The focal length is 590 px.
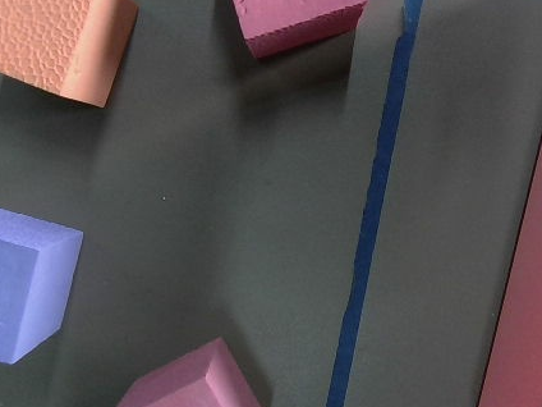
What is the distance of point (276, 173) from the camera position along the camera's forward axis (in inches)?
13.30

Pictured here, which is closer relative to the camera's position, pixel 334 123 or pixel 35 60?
pixel 35 60

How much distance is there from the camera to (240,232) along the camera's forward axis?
0.342 meters

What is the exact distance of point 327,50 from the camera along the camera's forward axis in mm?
330

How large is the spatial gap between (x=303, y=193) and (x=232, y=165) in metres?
0.044

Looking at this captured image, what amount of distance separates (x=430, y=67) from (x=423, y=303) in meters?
0.135

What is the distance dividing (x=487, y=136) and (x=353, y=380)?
0.161m

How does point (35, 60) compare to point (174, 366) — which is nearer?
point (35, 60)

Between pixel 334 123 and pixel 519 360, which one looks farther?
pixel 334 123

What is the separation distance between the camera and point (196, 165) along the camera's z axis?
1.116 ft

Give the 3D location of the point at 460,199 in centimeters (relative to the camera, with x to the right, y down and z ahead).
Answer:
(10.9, -0.3, 33.3)

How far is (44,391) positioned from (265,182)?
181 millimetres

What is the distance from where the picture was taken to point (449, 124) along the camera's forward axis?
1.083 feet

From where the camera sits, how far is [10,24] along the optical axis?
10.99 inches

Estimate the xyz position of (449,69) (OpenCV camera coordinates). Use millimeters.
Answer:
(100, -75, 327)

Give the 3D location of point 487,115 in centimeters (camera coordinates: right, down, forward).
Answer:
(12.2, -4.9, 32.8)

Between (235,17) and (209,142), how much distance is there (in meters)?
0.071

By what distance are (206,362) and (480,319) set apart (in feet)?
0.521

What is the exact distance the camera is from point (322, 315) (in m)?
0.344

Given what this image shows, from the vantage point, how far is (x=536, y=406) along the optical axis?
25.9cm

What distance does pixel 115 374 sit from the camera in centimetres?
35.4
